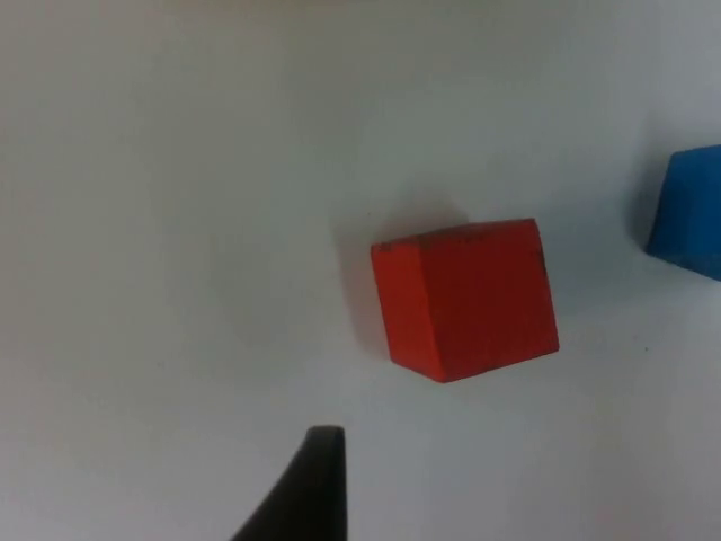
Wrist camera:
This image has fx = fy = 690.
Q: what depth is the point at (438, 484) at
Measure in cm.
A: The point at (438, 484) sits about 29.3 centimetres away.
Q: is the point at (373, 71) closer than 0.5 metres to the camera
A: yep
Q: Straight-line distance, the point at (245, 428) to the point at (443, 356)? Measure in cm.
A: About 8.4 centimetres apart.
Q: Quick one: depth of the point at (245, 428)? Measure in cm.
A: Approximately 26.7 centimetres.
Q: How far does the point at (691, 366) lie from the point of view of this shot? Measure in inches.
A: Approximately 13.1 inches.
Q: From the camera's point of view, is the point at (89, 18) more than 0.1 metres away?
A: yep
